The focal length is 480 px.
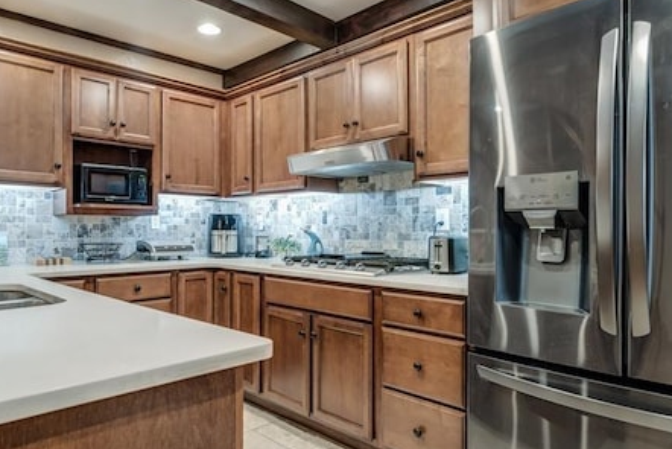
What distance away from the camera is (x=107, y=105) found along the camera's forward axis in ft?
10.3

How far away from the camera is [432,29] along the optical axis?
256 cm

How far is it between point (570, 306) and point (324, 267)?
1.46m

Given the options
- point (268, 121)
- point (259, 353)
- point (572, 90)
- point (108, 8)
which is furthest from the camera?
point (268, 121)

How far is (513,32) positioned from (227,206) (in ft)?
9.51

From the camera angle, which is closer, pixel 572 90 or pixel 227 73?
pixel 572 90

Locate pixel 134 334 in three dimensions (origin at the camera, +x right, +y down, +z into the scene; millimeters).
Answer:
(-438, 238, 989)

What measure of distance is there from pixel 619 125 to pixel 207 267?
2.48m

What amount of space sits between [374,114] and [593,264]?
63.1 inches

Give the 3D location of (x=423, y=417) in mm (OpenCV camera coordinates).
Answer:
(380, 856, 2123)

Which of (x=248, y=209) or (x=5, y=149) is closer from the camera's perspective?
(x=5, y=149)

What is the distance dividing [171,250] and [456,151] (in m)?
2.22

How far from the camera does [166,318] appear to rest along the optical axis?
1.17m

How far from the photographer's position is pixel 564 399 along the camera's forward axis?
4.93 ft

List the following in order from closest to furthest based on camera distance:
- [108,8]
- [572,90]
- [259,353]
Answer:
[259,353] < [572,90] < [108,8]

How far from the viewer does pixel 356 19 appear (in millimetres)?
3050

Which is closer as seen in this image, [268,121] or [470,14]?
[470,14]

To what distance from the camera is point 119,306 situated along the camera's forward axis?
1.35 meters

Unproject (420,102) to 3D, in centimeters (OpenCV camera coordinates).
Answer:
(42, -62, 260)

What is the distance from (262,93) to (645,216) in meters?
2.68

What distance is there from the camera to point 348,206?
3.30 metres

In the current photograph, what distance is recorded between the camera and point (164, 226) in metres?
3.72

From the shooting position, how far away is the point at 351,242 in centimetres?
326
